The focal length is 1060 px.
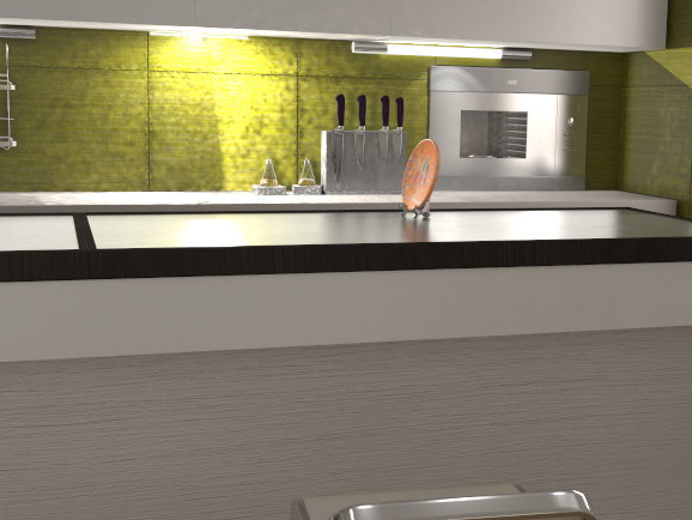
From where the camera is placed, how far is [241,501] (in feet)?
7.50

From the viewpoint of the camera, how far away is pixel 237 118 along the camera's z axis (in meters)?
3.78

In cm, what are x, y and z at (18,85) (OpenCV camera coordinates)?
(-107, -57, 358)

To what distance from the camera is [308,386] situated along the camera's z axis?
229 cm

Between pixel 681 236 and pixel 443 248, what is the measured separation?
0.56 m

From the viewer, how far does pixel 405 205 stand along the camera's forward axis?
8.62 feet

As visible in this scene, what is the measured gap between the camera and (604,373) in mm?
2474

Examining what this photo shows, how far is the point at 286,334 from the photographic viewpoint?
204cm

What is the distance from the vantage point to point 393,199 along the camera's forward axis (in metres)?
3.60

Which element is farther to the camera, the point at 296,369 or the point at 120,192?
the point at 120,192

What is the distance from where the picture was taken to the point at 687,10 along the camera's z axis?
12.1 ft

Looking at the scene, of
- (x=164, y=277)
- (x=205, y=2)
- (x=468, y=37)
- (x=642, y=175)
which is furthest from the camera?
(x=642, y=175)

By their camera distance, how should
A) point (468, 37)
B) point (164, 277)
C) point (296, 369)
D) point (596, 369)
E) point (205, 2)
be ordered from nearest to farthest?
1. point (164, 277)
2. point (296, 369)
3. point (596, 369)
4. point (205, 2)
5. point (468, 37)

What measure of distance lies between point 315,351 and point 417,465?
1.19 feet

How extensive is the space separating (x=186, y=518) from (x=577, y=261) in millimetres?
977

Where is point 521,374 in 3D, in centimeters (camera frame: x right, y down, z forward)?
(40, 26, 242)

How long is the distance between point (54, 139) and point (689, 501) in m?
2.33

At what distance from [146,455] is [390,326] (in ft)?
1.89

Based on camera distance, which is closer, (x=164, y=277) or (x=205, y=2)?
(x=164, y=277)

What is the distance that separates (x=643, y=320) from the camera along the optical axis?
2.25 meters

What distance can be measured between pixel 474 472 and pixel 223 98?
6.05 feet

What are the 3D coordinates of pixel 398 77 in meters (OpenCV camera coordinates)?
(0.19, -0.67, 3.91)

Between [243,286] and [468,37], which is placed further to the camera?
[468,37]
